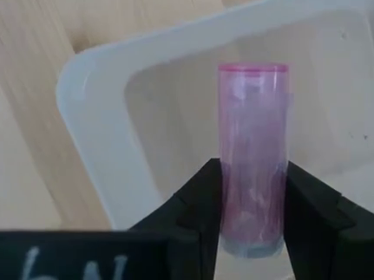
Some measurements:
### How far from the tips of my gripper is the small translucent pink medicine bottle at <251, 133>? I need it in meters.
0.027 m

